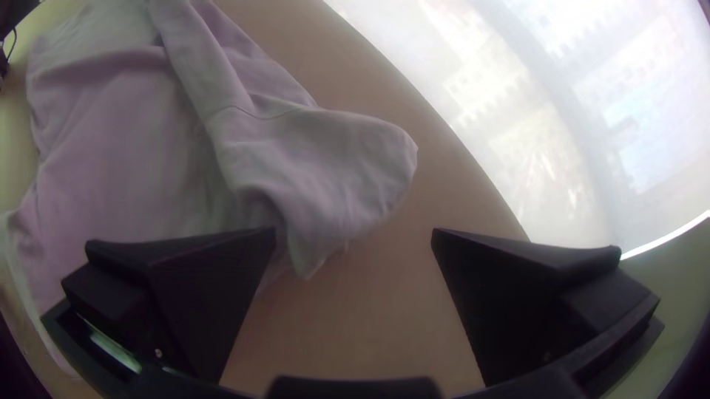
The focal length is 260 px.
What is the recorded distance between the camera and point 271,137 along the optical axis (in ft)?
0.65

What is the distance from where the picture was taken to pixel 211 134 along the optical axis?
0.19 metres

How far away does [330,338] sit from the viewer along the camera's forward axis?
19.9 centimetres

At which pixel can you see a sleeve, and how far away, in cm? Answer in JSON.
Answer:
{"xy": [332, 159], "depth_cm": 19.8}

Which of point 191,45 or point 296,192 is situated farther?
point 191,45

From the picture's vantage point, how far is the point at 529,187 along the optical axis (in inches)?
21.56

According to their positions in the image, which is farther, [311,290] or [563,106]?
[563,106]

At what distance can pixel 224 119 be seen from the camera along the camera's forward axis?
19.5 cm

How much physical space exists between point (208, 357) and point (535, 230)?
2.558ft

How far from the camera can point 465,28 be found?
468mm

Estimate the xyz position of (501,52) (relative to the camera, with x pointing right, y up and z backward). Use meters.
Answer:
(0.318, 0.255, -0.445)

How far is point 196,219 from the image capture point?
0.625ft

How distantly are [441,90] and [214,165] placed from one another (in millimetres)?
547

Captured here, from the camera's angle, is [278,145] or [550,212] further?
[550,212]

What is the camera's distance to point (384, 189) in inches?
7.52

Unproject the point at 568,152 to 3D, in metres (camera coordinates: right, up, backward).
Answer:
(0.493, 0.039, -0.435)

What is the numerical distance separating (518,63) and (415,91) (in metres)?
0.27

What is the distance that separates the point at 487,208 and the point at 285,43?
39.6cm
